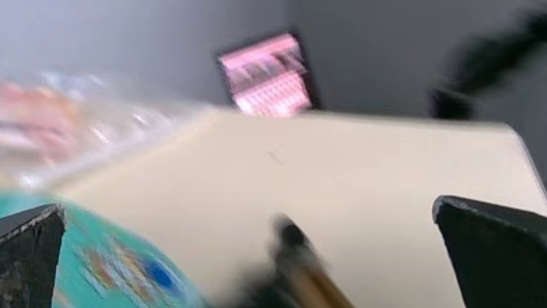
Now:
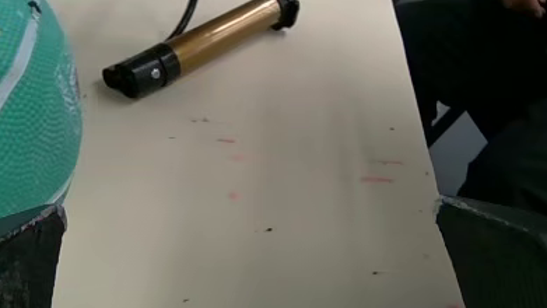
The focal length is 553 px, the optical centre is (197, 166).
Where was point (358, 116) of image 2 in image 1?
out of view
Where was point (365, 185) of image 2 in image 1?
out of view
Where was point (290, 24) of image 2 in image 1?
hidden
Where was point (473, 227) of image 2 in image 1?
on the gripper
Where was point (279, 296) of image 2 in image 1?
out of view
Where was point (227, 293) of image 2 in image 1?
out of view
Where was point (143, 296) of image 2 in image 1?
out of view
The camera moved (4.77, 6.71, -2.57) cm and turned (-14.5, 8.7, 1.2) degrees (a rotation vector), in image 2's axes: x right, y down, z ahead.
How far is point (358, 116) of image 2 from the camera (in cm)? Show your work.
Match in image 1: out of view, so can't triangulate
Depth: about 39.8 cm
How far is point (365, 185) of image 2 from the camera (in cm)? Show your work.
Match in image 1: out of view, so can't triangulate
Depth: about 34.0 cm
